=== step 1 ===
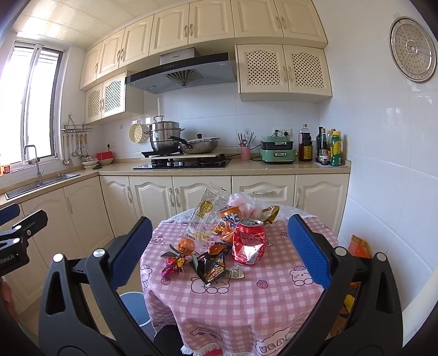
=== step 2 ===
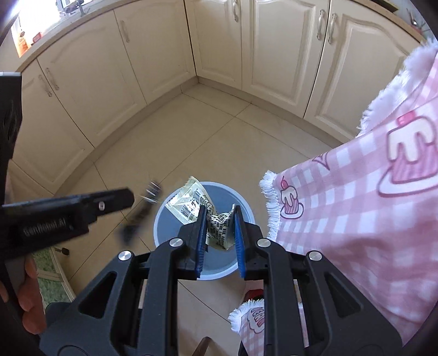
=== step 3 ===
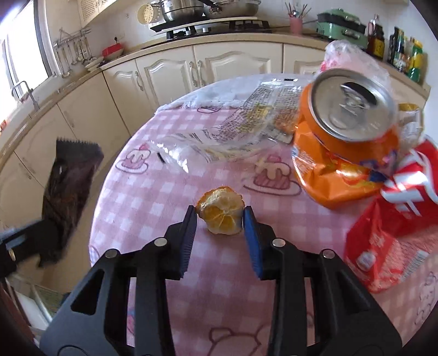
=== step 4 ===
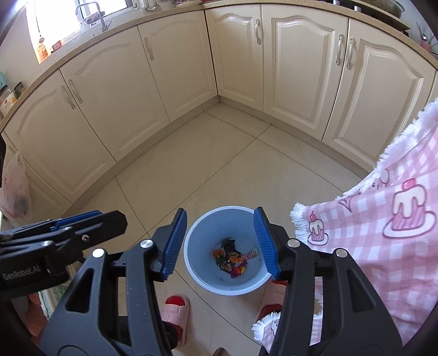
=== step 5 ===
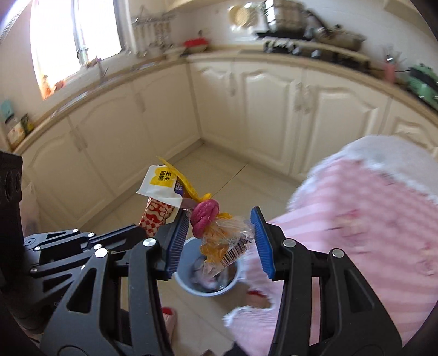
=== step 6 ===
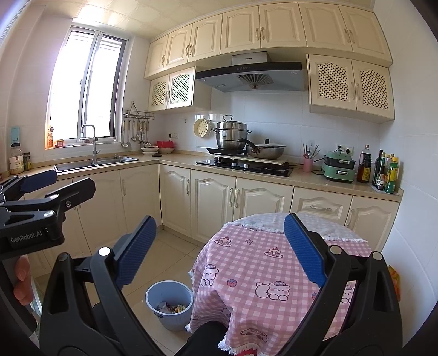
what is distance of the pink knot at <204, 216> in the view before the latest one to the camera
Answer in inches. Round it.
4 in
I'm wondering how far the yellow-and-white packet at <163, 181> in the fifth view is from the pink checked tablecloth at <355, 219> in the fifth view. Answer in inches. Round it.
7 in
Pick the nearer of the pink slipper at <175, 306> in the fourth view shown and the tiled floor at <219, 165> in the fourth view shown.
the pink slipper
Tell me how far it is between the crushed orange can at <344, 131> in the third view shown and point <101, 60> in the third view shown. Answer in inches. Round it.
73 in
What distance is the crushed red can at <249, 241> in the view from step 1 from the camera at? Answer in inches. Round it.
14 in
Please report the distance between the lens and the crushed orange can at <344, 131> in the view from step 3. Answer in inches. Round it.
3 in
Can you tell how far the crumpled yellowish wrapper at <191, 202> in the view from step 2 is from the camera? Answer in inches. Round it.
5 in
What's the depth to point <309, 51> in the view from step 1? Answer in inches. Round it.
39 in
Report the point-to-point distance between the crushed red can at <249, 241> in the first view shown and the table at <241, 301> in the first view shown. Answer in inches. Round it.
5 in
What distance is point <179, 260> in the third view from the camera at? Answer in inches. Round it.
3 in
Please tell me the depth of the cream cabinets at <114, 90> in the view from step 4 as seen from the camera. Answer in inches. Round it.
26 in
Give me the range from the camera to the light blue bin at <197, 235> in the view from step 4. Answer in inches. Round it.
18 in
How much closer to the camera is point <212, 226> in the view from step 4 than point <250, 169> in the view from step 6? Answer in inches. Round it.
28 in
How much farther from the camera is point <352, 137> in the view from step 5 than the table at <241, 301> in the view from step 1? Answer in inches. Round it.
14 in
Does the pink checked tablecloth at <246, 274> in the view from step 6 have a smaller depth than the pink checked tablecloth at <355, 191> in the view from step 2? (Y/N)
N
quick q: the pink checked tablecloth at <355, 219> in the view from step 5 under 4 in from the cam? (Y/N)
N
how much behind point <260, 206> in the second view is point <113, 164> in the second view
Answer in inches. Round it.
7 in
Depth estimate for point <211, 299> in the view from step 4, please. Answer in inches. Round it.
20 in
